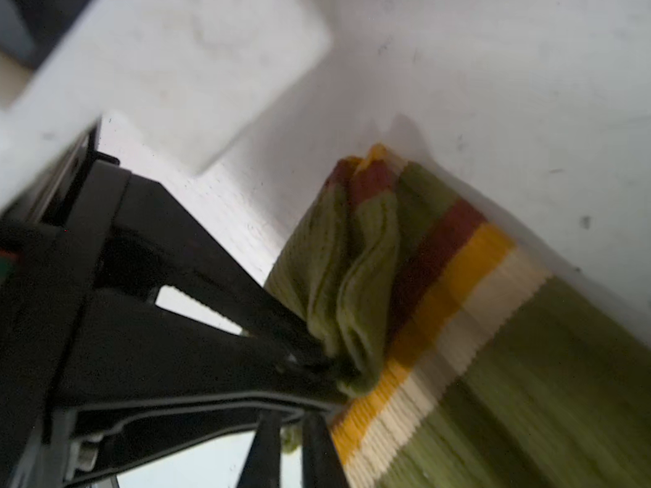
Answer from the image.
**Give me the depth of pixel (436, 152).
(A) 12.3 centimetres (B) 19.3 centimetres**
A

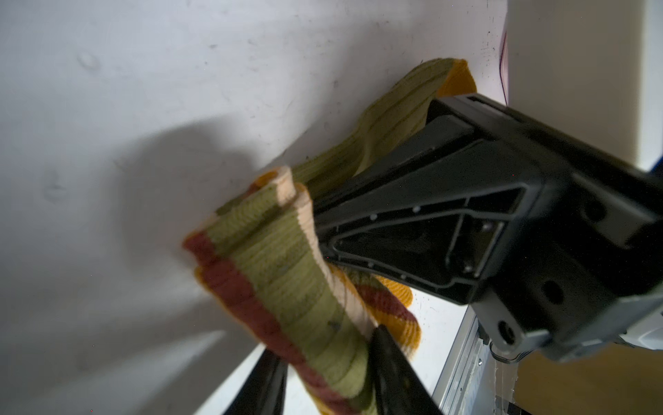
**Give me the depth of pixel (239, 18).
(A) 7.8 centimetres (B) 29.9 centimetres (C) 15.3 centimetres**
A

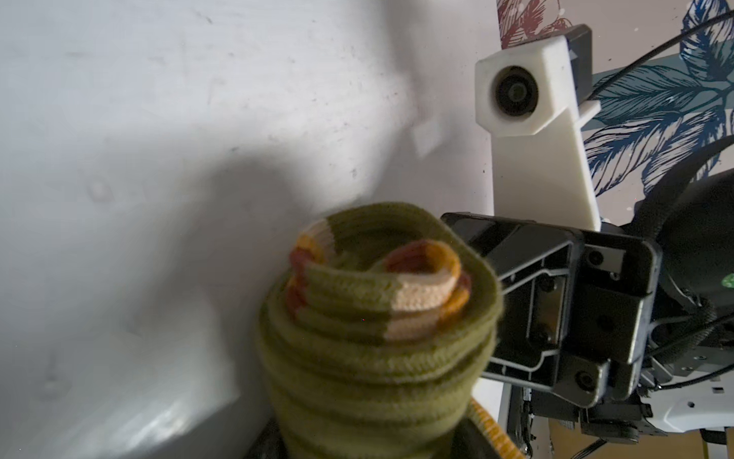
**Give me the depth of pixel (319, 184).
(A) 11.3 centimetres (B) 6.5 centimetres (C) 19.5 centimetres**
A

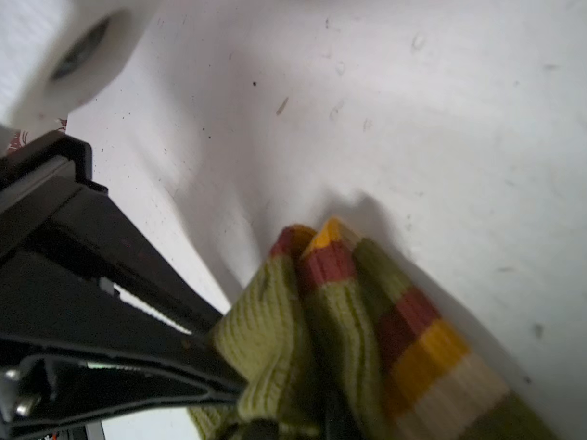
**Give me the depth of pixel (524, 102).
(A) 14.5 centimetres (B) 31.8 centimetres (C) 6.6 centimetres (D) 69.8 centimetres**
C

